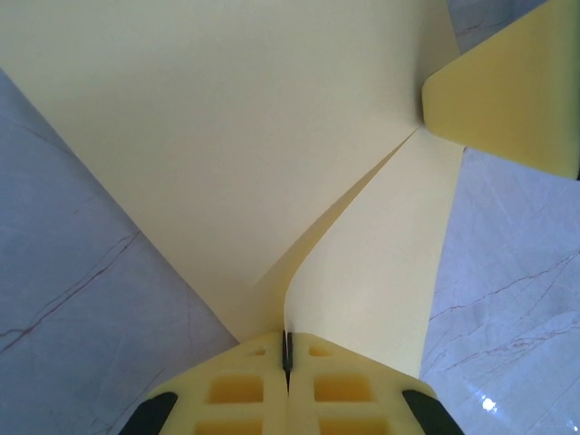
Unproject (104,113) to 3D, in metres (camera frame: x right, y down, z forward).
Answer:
(-0.034, -0.020, 0.067)

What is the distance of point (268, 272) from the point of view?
3.49 inches

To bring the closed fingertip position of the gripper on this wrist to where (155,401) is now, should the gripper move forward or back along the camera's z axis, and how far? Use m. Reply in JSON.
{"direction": "back", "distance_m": 0.033}

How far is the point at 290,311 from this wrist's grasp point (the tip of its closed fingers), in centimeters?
1.1

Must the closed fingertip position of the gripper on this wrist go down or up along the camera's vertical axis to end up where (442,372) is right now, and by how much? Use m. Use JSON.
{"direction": "down", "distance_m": 0.020}

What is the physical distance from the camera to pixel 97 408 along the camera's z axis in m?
0.077

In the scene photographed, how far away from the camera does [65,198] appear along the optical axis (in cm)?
6.7

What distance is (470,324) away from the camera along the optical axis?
0.423 ft

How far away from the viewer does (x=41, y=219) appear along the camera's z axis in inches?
2.60

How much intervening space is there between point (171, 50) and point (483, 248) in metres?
0.115

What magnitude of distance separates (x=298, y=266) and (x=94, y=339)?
0.160 feet

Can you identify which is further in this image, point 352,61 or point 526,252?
point 526,252

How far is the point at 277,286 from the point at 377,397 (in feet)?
0.121

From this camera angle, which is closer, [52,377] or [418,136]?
[52,377]

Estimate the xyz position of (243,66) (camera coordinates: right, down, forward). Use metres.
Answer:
(-0.009, -0.033, 0.077)

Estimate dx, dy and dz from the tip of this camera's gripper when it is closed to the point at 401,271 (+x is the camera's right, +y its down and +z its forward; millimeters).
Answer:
(35, -19, 16)

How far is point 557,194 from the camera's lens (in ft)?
0.452

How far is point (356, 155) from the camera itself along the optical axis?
0.307ft

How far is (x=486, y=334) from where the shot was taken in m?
0.134

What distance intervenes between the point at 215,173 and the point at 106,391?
0.175ft

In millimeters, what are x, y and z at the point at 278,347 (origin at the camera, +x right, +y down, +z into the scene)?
(-1, 29, 79)

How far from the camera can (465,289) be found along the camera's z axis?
4.87 inches

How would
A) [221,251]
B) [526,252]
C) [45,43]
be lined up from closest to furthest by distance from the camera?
[45,43] < [221,251] < [526,252]

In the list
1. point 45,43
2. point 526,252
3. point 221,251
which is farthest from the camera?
point 526,252

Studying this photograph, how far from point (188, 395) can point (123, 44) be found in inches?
2.57
